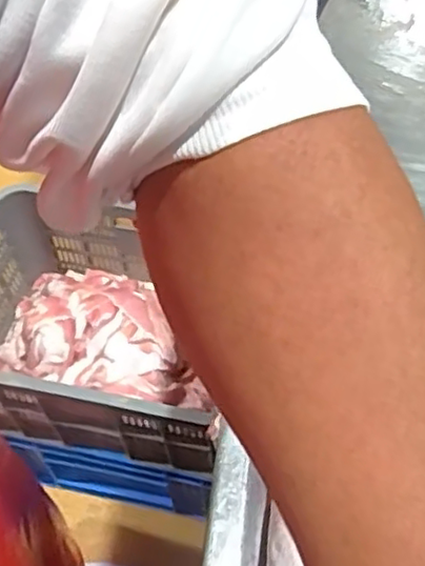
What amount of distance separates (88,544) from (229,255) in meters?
1.235

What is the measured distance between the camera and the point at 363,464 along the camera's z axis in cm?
16.6

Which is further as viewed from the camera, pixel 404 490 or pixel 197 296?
pixel 197 296

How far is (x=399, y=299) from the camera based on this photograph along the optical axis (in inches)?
6.63

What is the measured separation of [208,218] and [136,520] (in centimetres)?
125.3

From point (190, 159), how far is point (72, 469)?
116.0 cm

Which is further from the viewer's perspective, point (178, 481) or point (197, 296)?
point (178, 481)

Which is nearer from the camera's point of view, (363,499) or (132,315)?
(363,499)

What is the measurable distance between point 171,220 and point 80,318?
980 millimetres

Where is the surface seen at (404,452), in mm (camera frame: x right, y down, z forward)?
(47, 42, 165)

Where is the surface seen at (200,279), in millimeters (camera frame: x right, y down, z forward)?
(-3, -1, 182)

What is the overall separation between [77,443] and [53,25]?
1.057 m

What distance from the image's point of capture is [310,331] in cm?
16.8

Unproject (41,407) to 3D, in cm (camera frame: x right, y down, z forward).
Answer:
(-25.8, 18.7, 104.3)

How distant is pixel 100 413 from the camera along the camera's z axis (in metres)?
1.014

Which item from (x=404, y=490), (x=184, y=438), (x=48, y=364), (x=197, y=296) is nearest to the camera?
(x=404, y=490)

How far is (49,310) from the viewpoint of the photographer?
116.6 cm

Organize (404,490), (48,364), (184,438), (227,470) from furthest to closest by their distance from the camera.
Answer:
(48,364)
(184,438)
(227,470)
(404,490)

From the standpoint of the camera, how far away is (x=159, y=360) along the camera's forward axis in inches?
43.97

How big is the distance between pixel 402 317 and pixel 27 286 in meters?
1.219

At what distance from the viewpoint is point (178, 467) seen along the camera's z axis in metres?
1.130

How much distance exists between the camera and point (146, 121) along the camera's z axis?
16.6 cm

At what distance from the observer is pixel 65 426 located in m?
1.102
